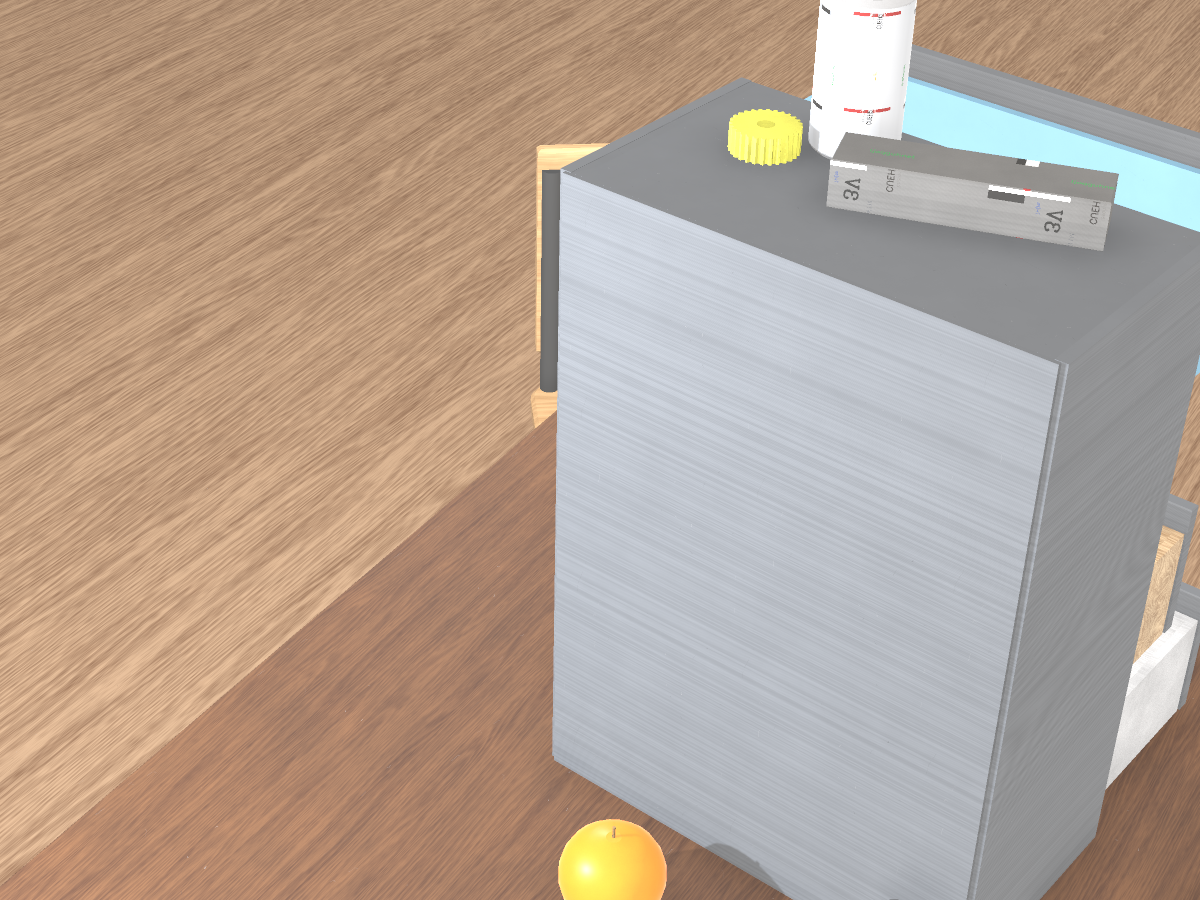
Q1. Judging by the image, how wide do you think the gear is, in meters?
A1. 0.05 m

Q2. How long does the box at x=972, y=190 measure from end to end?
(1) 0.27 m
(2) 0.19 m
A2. (2)

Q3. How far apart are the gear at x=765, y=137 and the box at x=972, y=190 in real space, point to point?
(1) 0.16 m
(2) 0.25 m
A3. (1)

